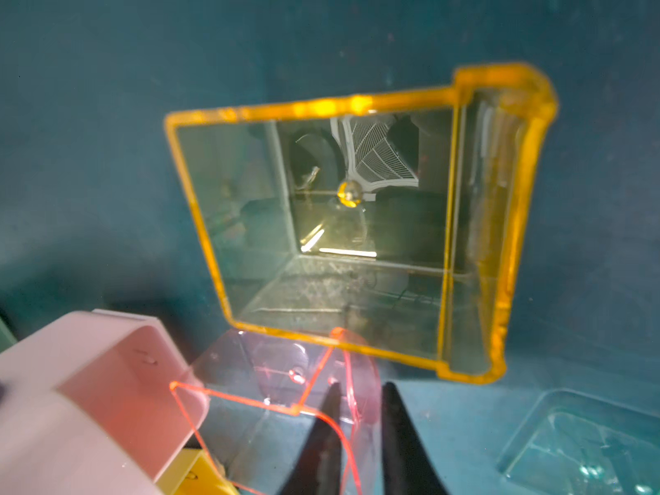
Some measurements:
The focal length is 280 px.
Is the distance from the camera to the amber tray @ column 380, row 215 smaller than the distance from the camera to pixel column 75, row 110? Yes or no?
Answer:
Yes
